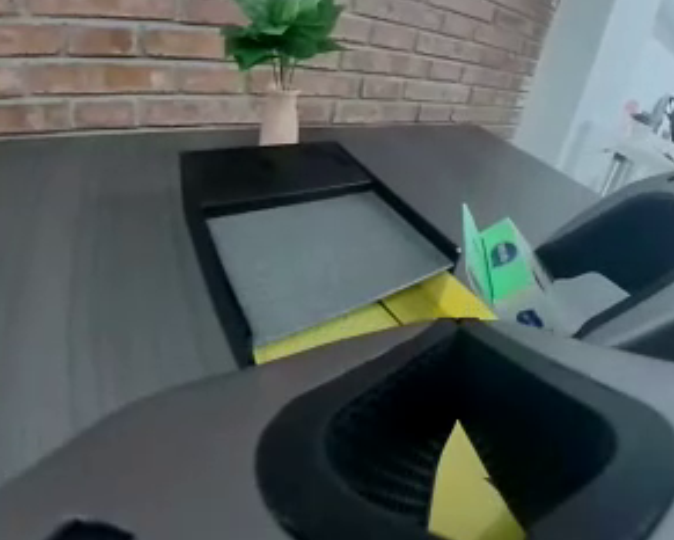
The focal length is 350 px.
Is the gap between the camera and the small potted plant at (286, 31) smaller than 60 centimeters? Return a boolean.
True
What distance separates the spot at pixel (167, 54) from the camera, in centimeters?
50.4
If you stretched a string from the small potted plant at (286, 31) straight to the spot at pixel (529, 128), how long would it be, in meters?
0.981
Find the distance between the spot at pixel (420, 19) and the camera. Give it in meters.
0.620
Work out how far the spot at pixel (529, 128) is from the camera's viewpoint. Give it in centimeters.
97.4
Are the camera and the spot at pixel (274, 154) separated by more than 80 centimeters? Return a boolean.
False
